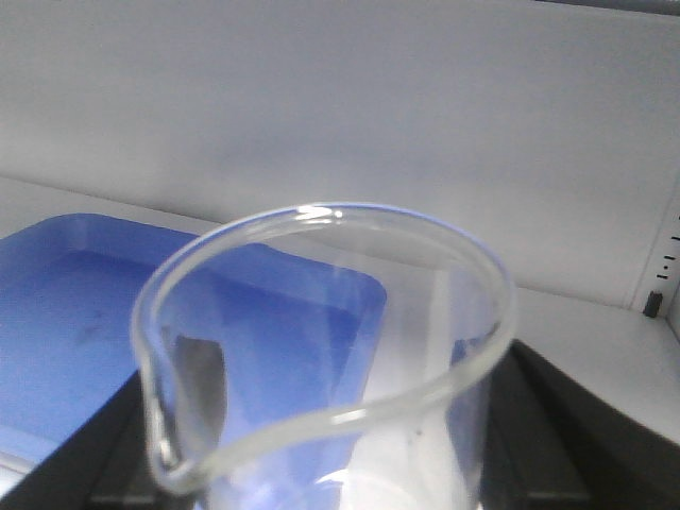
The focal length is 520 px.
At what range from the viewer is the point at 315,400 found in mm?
348

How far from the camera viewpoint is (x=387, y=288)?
49.6 centimetres

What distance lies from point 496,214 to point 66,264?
409 millimetres

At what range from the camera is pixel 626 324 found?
49.2 centimetres

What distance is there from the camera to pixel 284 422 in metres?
0.321

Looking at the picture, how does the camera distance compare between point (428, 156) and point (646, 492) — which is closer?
point (646, 492)

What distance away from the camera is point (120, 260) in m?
0.494

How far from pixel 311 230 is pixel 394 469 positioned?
47.0 cm

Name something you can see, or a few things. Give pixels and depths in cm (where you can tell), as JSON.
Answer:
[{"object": "pale grey cabinet", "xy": [351, 117], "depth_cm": 52.8}, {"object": "clear glass beaker", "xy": [330, 361]}, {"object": "blue tray", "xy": [96, 318], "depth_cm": 40.7}]

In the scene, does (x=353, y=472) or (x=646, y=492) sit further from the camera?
(x=353, y=472)

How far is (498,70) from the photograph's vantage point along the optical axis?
0.475m

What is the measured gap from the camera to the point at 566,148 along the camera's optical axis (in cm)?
48.4

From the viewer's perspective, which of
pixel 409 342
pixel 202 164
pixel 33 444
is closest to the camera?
pixel 33 444

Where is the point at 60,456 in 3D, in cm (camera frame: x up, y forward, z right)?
(-3.2, 7.7, -4.1)

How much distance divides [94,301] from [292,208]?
196 mm

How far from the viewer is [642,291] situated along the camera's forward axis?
1.667 ft

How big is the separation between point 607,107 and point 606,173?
6.0cm

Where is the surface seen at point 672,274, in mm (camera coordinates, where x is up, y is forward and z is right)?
(-34, 493, 309)
